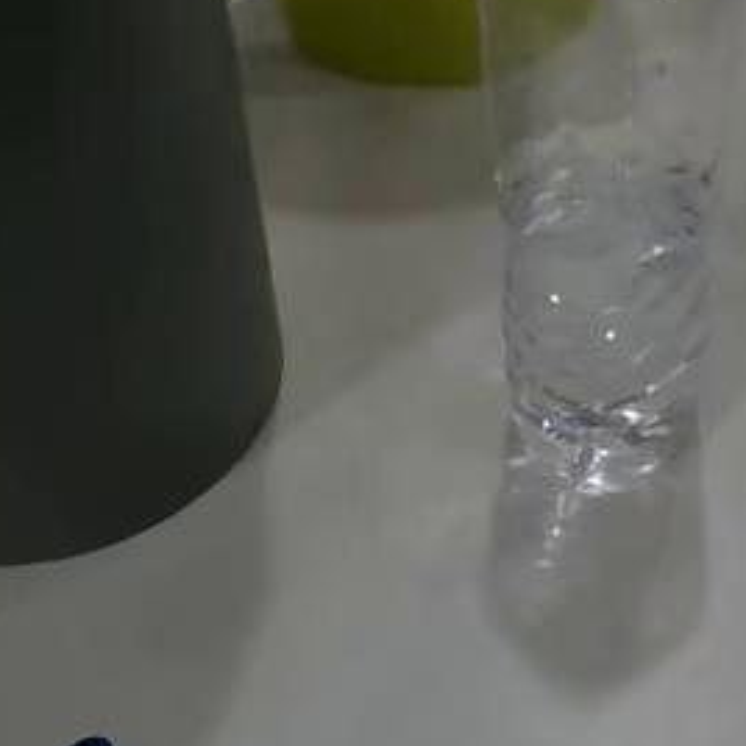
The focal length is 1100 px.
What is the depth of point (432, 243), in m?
0.433
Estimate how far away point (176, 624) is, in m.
0.321
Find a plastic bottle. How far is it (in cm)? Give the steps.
Pixel: (605, 118)
Opposite edges: (485, 70), (730, 70)
Size in pixels = 730 − 485 = 245 px
True size ≈ 6.0 cm
Depth = focal length × true size / size in pixels = 1100 × 6.0 / 245 = 26.9 cm
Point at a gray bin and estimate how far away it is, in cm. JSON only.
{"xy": [43, 118], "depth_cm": 23.2}
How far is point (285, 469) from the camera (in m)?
0.360
